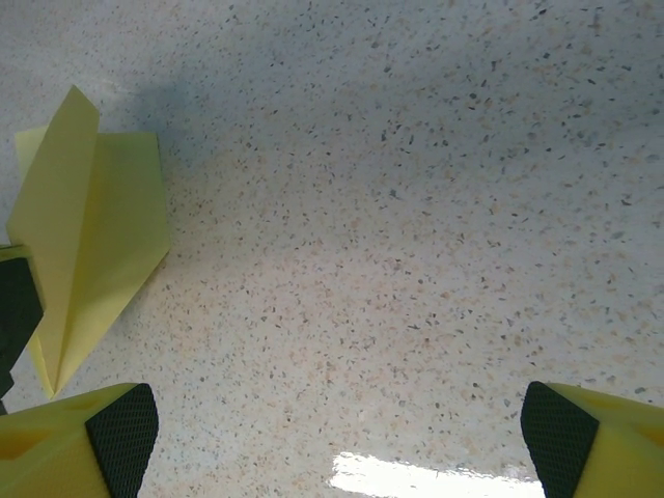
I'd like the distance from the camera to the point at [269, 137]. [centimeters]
25.9 cm
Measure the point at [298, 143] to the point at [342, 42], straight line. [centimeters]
6.3 cm
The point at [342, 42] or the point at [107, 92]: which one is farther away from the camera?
The point at [107, 92]
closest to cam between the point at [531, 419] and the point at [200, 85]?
The point at [531, 419]
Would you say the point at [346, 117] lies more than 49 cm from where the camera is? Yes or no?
No
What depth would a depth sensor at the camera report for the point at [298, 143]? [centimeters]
24.6 cm
